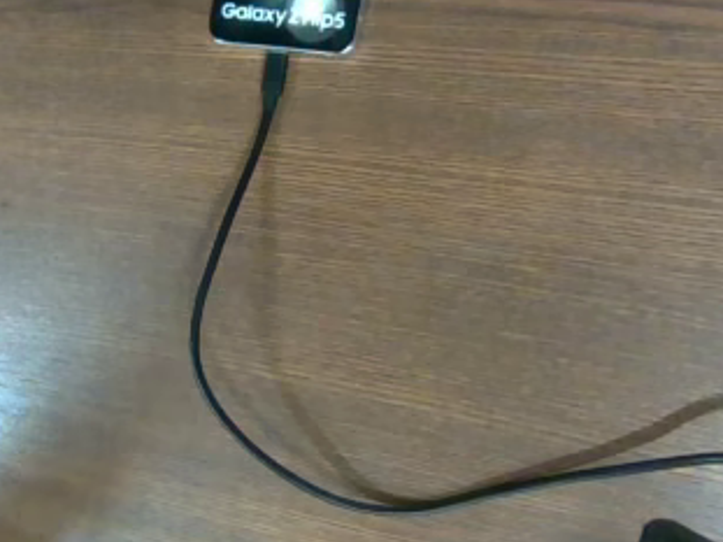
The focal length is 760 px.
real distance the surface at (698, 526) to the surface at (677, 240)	4.6 inches
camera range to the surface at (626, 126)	12.6 inches
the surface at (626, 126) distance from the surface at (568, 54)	1.5 inches
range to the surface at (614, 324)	12.7 inches
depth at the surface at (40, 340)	15.0 inches
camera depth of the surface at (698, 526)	12.6 inches
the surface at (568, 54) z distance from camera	12.7 inches
